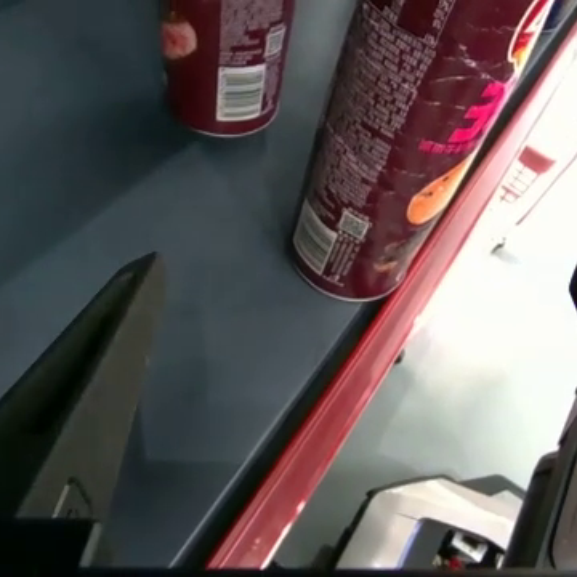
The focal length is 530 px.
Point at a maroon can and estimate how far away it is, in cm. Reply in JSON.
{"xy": [225, 34], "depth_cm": 25.0}
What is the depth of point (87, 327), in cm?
9.6
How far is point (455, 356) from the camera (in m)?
1.41
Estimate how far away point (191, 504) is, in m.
0.20
